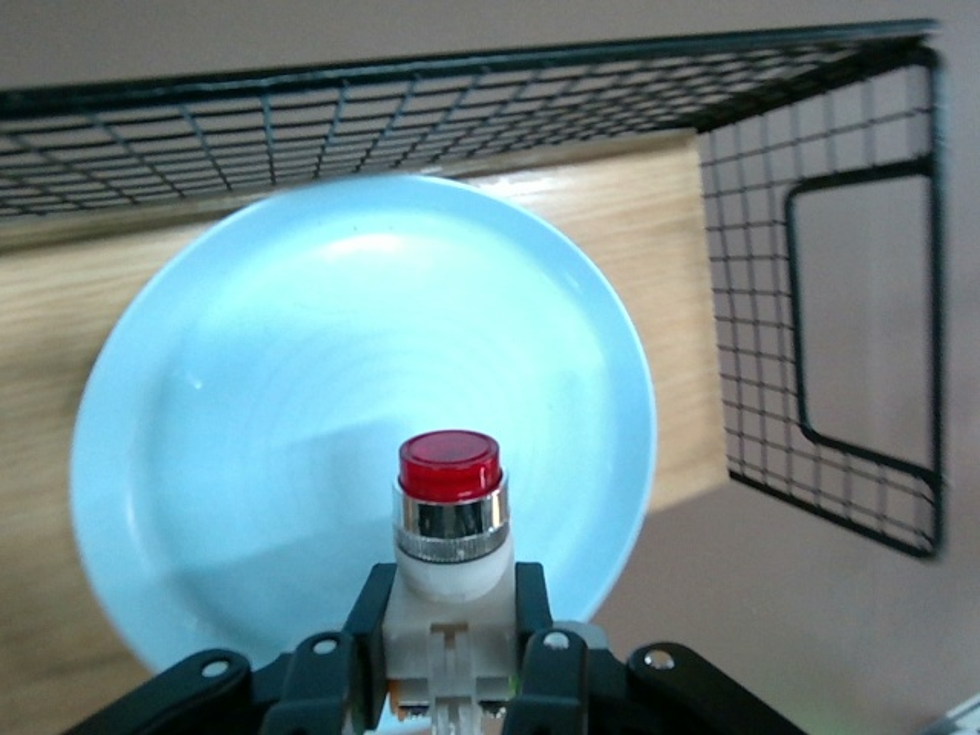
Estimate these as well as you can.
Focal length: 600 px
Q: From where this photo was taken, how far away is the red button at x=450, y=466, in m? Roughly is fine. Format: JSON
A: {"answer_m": 0.13}
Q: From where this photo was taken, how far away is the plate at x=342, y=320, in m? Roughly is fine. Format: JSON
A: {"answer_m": 0.21}
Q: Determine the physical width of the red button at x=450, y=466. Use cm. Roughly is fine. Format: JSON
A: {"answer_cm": 2}
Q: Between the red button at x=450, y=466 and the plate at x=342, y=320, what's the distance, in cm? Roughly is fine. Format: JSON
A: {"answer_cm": 10}
